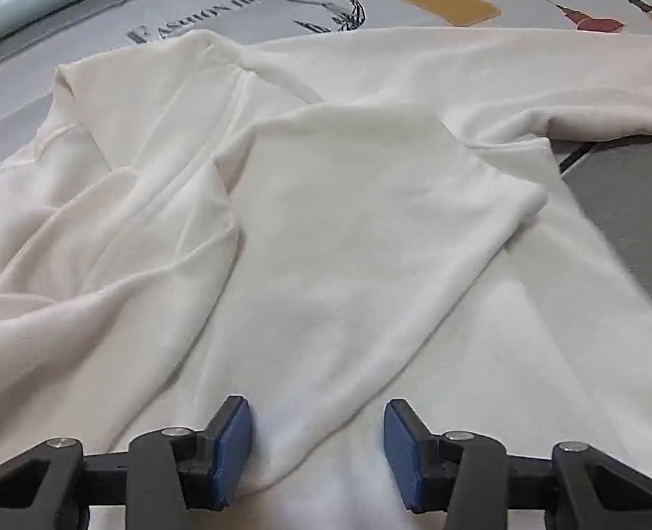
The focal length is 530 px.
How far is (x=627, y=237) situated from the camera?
0.231m

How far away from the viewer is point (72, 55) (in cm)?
31.2

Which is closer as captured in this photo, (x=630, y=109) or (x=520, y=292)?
(x=520, y=292)

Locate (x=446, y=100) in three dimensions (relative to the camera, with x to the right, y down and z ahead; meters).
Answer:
(0.068, -0.094, 0.285)

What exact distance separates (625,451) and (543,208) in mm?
114

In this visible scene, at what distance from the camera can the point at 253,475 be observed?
148 millimetres

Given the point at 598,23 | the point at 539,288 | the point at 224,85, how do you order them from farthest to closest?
the point at 598,23
the point at 224,85
the point at 539,288

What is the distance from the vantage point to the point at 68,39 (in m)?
0.325

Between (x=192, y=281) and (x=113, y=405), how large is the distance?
0.052 m

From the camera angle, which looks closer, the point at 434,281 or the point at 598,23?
the point at 434,281

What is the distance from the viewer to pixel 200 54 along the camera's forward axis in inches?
11.06

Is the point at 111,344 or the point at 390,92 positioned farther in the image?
the point at 390,92

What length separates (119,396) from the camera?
15.6 centimetres

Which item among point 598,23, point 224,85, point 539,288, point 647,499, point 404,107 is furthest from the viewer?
point 598,23

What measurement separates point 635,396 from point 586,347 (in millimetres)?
28

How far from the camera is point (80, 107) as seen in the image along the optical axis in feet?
0.872

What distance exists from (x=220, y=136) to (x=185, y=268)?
0.084 meters

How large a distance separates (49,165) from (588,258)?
0.863ft

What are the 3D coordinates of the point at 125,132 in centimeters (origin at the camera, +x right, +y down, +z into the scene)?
(-10.3, -6.9, 25.2)

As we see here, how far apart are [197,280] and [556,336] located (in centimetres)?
13.7

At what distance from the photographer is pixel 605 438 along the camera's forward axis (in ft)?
0.503

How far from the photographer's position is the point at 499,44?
33.3 cm

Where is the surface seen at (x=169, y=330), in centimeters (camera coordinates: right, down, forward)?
(-5.3, 2.2, 17.1)
